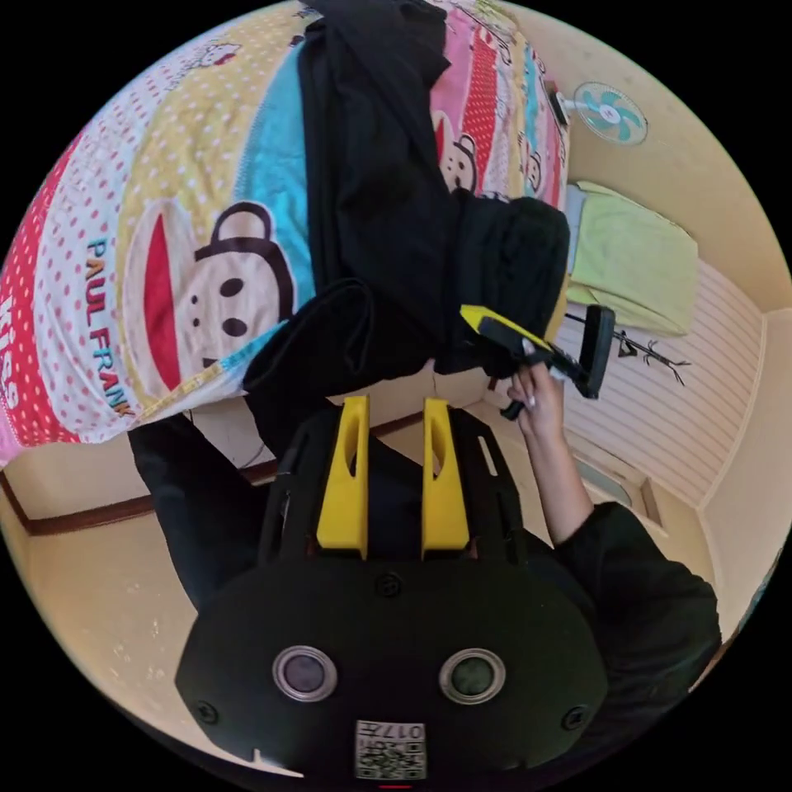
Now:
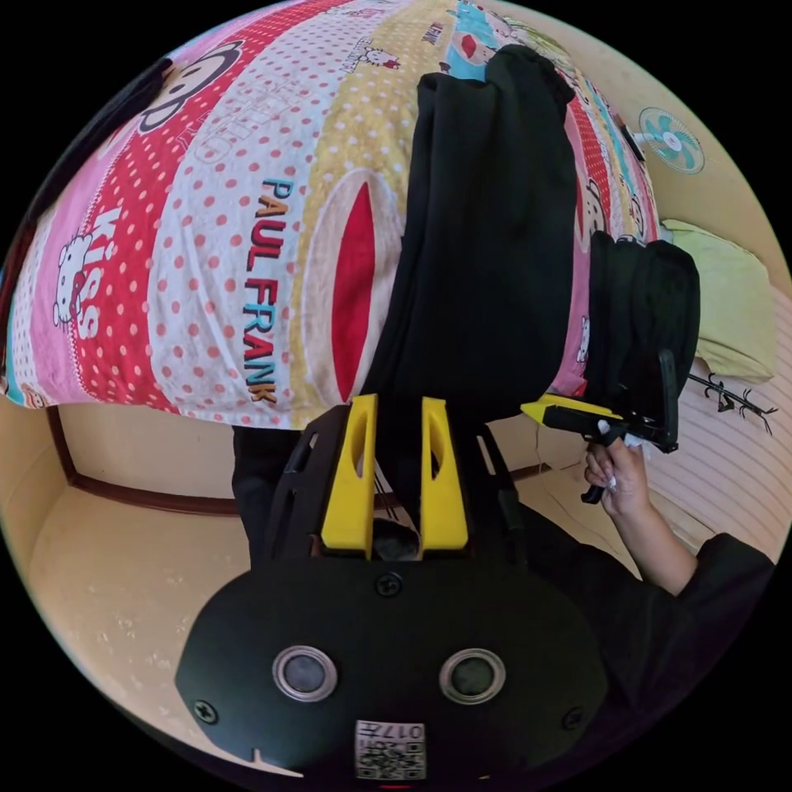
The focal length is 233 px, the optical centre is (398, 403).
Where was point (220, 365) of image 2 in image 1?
[92, 399]
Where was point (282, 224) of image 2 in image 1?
[103, 280]
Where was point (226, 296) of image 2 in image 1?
[81, 349]
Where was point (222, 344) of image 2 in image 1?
[88, 384]
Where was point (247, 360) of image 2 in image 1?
[105, 391]
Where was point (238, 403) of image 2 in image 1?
[111, 420]
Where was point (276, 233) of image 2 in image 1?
[100, 288]
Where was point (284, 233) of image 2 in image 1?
[105, 287]
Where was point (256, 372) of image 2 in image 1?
[113, 397]
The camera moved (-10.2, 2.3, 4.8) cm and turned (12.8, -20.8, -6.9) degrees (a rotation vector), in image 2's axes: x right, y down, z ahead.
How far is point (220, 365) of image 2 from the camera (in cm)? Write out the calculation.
Same point in image 1: (92, 399)
Lens distortion: too large to triangulate
Estimated depth ≈ 13.5 cm
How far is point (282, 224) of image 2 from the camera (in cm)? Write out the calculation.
Same point in image 1: (103, 280)
Lens distortion: too large to triangulate
Estimated depth ≈ 11.7 cm
